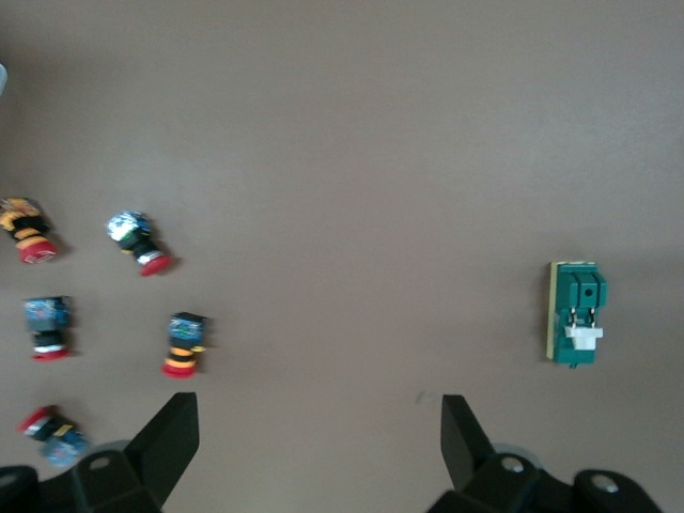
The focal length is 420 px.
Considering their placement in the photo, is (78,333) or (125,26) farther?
(78,333)

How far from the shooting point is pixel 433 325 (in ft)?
1.701

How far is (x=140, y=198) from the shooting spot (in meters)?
0.510

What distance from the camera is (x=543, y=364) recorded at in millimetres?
521

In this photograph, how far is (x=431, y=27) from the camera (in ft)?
1.579

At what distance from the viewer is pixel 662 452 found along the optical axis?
529 mm

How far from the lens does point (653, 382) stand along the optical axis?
1.705ft

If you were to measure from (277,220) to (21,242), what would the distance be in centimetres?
30.2

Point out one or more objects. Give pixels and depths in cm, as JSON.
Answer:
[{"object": "load switch", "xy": [576, 312], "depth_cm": 47.8}]

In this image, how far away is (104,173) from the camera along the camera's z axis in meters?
0.508

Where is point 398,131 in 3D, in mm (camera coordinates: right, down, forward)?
(63, -154, 495)

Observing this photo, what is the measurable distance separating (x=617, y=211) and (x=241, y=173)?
0.460 m

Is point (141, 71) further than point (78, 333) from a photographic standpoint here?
No

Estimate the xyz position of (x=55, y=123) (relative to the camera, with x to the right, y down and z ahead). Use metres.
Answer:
(-0.356, -0.169, 0.503)

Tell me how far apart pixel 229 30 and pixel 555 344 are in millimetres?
541

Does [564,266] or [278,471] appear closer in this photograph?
[564,266]

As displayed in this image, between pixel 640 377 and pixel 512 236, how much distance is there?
9.69 inches

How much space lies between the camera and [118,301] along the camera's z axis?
52.6 cm
